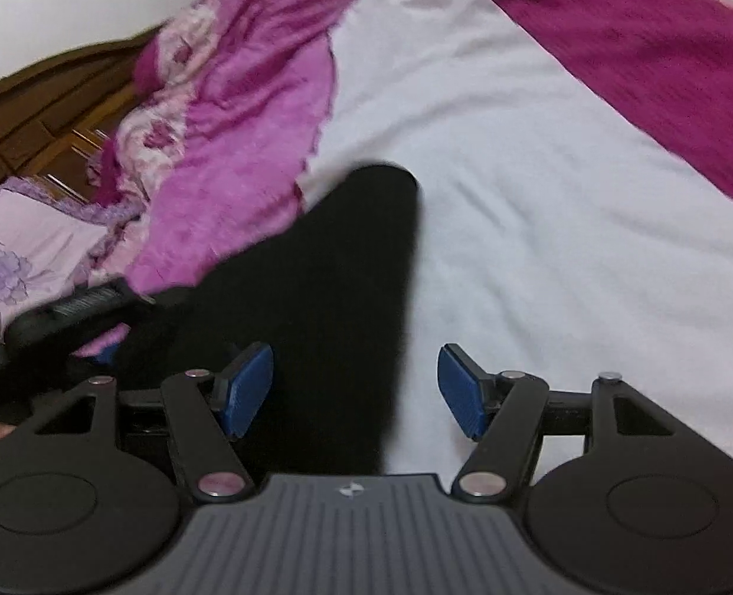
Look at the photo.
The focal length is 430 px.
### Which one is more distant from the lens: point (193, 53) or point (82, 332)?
Point (193, 53)

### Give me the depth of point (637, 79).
25.9 cm

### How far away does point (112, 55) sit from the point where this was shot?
132.2 cm

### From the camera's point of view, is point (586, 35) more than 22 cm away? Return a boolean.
True

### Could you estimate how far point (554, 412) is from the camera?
8.9 cm

